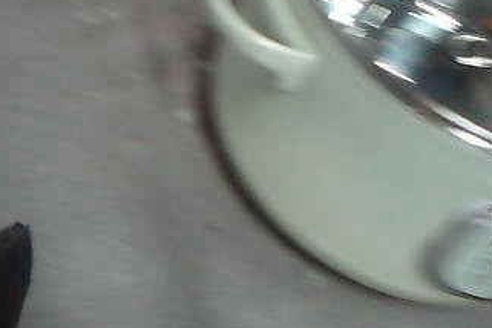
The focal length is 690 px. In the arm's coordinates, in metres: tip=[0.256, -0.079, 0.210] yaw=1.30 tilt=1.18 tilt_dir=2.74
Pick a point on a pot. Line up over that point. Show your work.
Pot: pixel (362, 178)
Where the gripper would land: below the picture
Gap right in the picture ≈ 0.078 m
Gap up in the picture ≈ 0.120 m
Picture right, in the arm's axes = (cos(yaw), sin(yaw)) = (cos(1.30), sin(1.30)) = (0.267, 0.964)
Picture up, in the arm's axes = (-sin(yaw), cos(yaw)) = (-0.964, 0.267)
Move = gap right × picture right + gap up × picture up = 0.078 × (0.267, 0.964) + 0.120 × (-0.964, 0.267) = (-0.095, 0.107) m
Goal = tip + move = (0.256, -0.079) + (-0.095, 0.107) = (0.161, 0.028) m
Length of the move = √((-0.095)² + 0.107²) = 0.143 m
Lined up before moving (within 0.02 m)? 0.143 ≥ 0.02, so no
